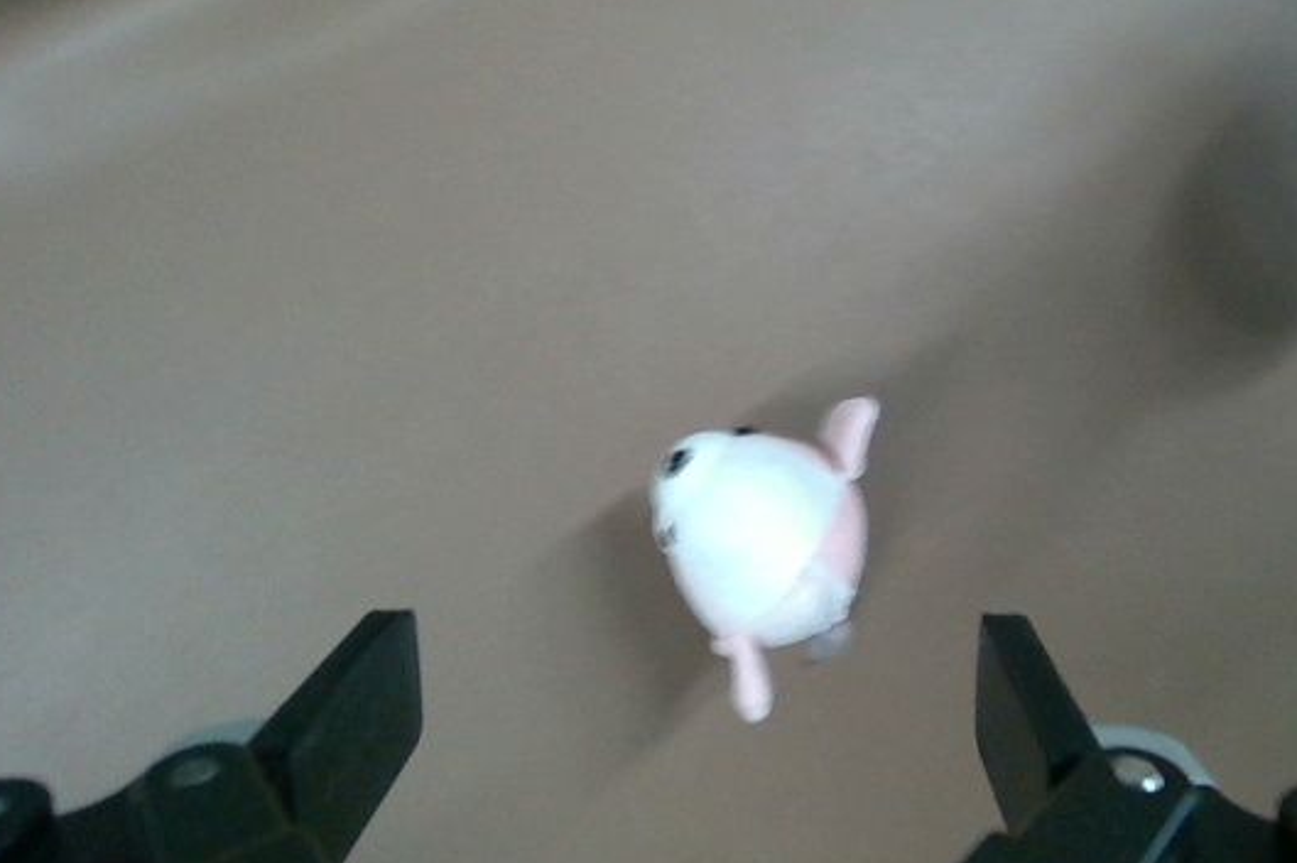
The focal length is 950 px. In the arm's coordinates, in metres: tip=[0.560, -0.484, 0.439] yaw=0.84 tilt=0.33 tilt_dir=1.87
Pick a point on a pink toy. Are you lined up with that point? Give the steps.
Pink toy: pixel (761, 516)
Spot straight below the gripper: (622, 550)
Offset right in the picture ≈ 0.065 m
Offset up in the picture ≈ 0.022 m
Picture right, in the arm's axes = (cos(yaw), sin(yaw)) = (cos(0.84), sin(0.84)) = (0.667, 0.745)
Picture up, in the arm's axes = (-sin(yaw), cos(yaw)) = (-0.745, 0.667)
Move = offset right × picture right + offset up × picture up = 0.065 × (0.667, 0.745) + 0.022 × (-0.745, 0.667) = (0.027, 0.063) m
Target = tip + move = (0.560, -0.484) + (0.027, 0.063) = (0.587, -0.421) m
Distance to move = √(0.027² + 0.063²) = 0.069 m
Lined up (within 0.02 m)? 0.069 ≥ 0.02, so no
